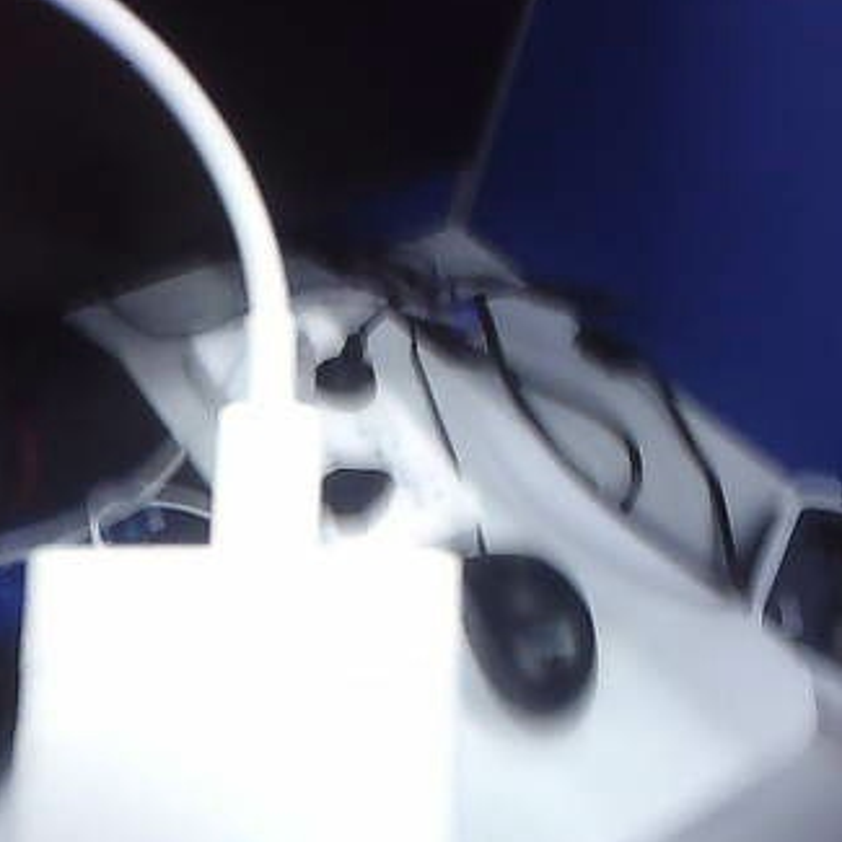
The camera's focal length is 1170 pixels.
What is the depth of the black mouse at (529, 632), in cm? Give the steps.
Real size ≈ 7.7 cm
Opposite edges: (529, 555), (529, 711)
Size in the image = 711 − 555 = 156 px
Depth = focal length × real size / size in the image = 1170 × 7.7 / 156 = 57.8 cm
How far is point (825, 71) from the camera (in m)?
0.67
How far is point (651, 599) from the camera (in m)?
0.63
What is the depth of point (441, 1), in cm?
56.0
